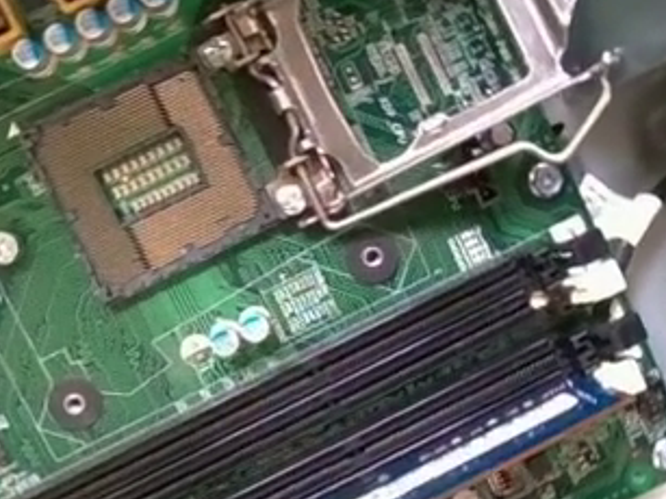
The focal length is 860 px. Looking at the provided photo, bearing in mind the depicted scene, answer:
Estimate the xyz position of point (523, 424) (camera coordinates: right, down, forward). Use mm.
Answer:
(40, 37, 178)

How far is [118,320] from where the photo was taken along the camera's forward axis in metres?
0.191

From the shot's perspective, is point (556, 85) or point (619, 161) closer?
point (556, 85)

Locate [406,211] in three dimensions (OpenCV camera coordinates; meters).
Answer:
(0.017, -0.008, 0.195)

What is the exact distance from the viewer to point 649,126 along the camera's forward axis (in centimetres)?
20.9

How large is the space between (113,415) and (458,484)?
0.256ft

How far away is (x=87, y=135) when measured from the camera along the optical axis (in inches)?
7.36

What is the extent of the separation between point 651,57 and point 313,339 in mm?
91

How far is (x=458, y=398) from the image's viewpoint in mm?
191

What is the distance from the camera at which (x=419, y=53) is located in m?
0.195

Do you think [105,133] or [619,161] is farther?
[619,161]

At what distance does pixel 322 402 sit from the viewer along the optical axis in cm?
18.8

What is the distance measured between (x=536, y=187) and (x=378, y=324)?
4.8 centimetres

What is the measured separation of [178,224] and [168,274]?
0.011 meters

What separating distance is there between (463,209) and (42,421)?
106 mm

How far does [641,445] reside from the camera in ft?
0.659

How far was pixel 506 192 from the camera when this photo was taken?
197 mm

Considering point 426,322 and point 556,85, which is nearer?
point 556,85

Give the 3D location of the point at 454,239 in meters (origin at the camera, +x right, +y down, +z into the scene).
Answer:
(0.028, -0.002, 0.196)

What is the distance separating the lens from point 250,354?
19.3cm

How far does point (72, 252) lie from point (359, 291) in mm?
64
